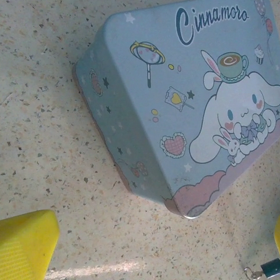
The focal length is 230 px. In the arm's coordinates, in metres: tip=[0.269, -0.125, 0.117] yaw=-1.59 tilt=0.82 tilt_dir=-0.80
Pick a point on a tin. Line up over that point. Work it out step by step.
Tin: pixel (151, 111)
Where the gripper would land: (85, 191)
Error right in the picture ≈ 0.013 m
Error up in the picture ≈ 0.053 m
Picture right, in the arm's axes = (cos(yaw), sin(yaw)) = (cos(-1.59), sin(-1.59)) = (-0.019, -1.000)
Picture up, in the arm's axes = (-sin(yaw), cos(yaw)) = (1.000, -0.019)
Move = error right × picture right + error up × picture up = 0.013 × (-0.019, -1.000) + 0.053 × (1.000, -0.019) = (0.053, -0.014) m
Target = tip + move = (0.269, -0.125) + (0.053, -0.014) = (0.322, -0.139) m
Length of the move = √(0.053² + (-0.014)²) = 0.055 m
Lined up before moving (within 0.02 m)? 0.055 ≥ 0.02, so no
